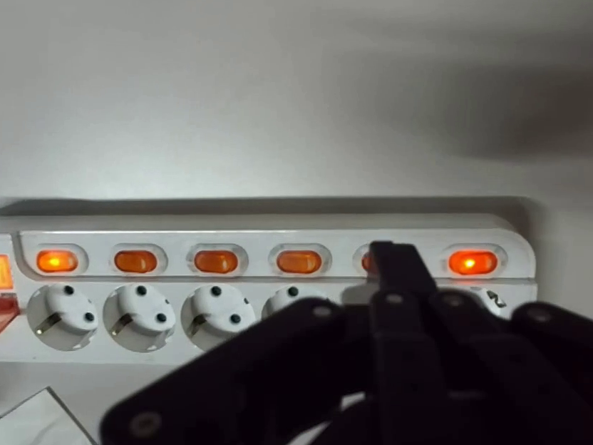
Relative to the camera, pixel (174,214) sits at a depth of 29.9 cm.
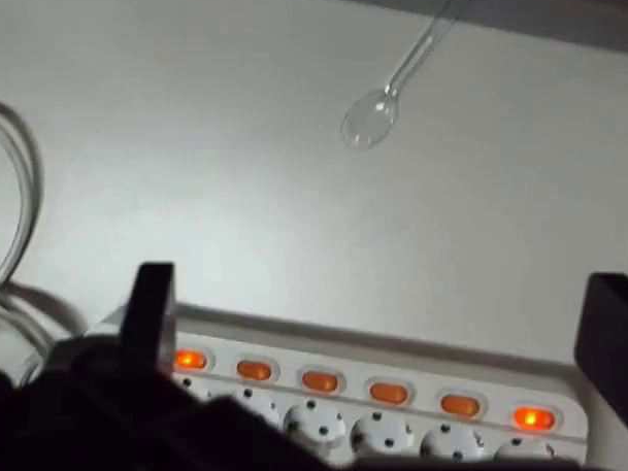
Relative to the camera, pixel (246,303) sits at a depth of 51.3 cm.
